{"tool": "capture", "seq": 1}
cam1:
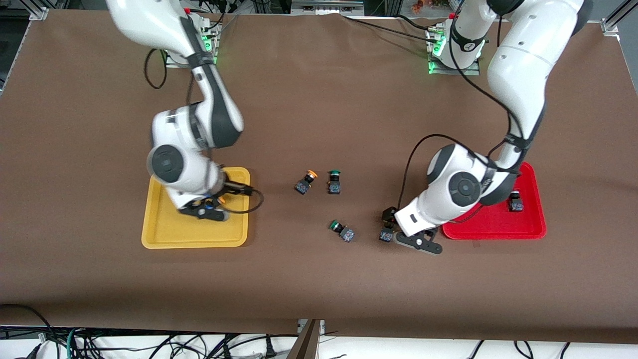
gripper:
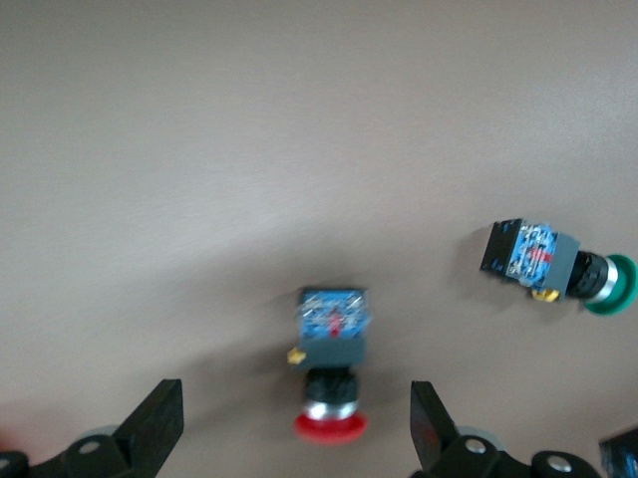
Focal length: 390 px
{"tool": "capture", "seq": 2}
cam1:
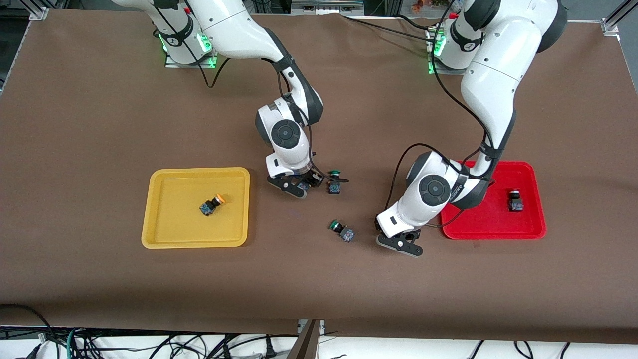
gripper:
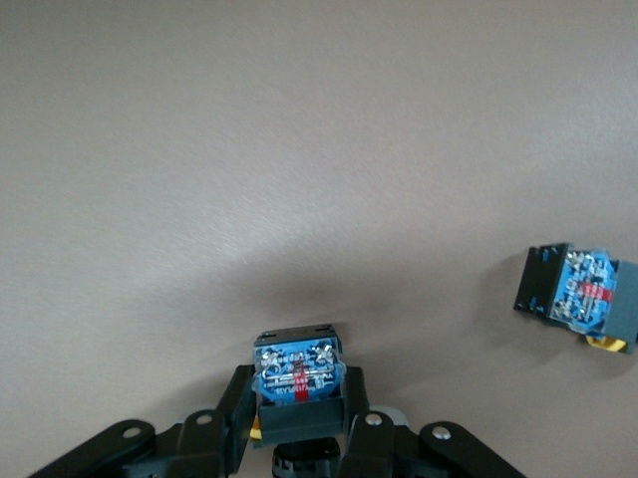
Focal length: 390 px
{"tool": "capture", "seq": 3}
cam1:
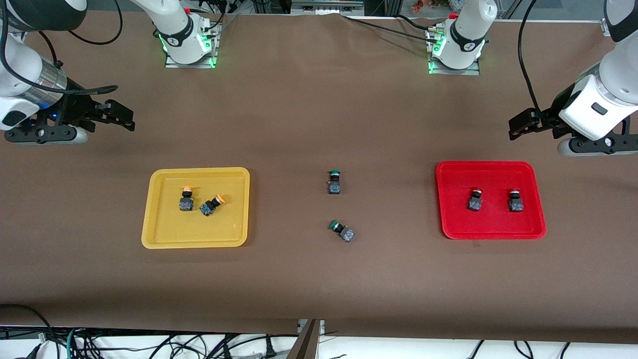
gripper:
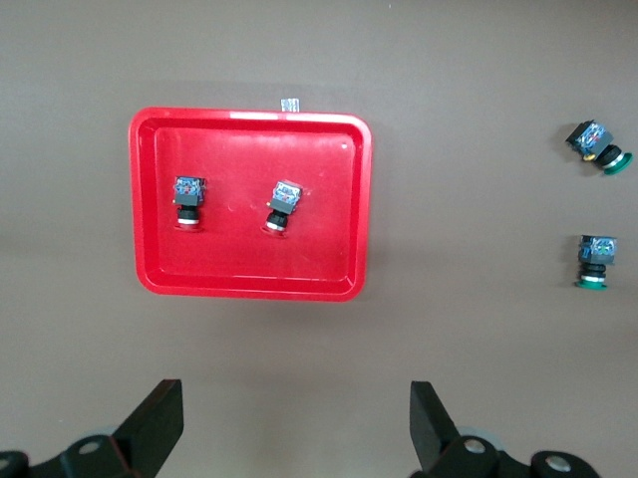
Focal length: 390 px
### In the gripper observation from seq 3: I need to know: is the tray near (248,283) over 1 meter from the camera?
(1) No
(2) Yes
(1) No

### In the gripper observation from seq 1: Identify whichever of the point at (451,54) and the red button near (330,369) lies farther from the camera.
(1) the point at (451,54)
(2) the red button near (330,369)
(1) the point at (451,54)

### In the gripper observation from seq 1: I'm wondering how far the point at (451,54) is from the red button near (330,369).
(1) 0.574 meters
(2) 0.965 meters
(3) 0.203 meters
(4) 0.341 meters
(3) 0.203 meters

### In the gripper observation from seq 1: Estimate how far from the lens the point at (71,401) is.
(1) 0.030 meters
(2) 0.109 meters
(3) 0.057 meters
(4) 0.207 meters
(4) 0.207 meters

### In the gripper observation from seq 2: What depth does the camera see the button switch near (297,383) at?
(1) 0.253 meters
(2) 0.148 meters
(2) 0.148 meters

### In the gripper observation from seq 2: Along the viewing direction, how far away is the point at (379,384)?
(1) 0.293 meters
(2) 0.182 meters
(2) 0.182 meters

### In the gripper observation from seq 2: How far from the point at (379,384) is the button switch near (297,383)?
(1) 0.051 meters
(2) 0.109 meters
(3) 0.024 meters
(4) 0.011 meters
(1) 0.051 meters

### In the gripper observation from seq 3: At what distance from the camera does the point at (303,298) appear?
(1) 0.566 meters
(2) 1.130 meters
(1) 0.566 meters

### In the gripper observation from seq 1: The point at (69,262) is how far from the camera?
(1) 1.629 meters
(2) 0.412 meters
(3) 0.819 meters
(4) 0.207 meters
(4) 0.207 meters

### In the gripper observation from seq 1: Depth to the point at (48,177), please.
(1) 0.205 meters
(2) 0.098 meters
(1) 0.205 meters

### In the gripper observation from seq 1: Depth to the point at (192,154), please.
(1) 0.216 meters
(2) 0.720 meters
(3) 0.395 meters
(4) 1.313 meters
(1) 0.216 meters

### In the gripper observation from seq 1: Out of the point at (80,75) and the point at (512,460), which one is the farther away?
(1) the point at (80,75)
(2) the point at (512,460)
(1) the point at (80,75)

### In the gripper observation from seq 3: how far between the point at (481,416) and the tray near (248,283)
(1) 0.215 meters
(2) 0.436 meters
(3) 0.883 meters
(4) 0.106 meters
(2) 0.436 meters

